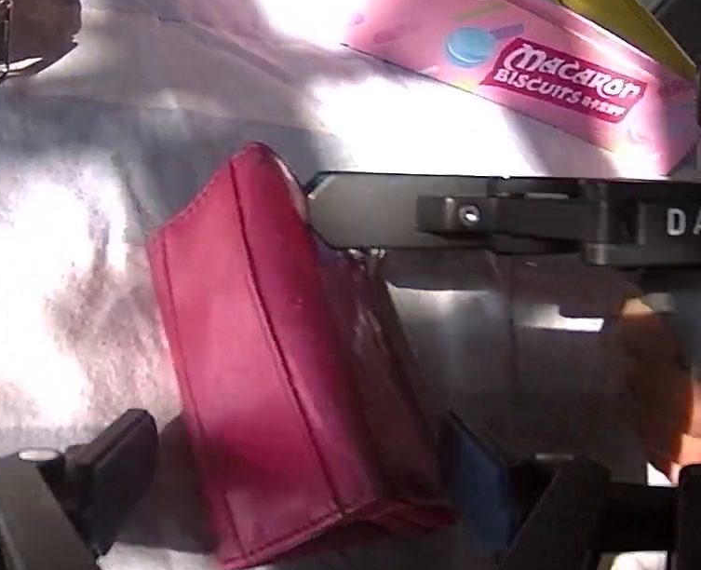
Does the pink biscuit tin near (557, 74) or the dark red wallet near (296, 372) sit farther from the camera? The pink biscuit tin
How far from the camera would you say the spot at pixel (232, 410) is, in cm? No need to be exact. 14 cm
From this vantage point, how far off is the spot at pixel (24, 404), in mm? 144 mm
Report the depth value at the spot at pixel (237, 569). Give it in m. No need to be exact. 0.14 m
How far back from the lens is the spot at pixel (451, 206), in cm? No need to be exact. 15 cm
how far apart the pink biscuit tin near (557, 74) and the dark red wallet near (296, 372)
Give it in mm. 282 mm
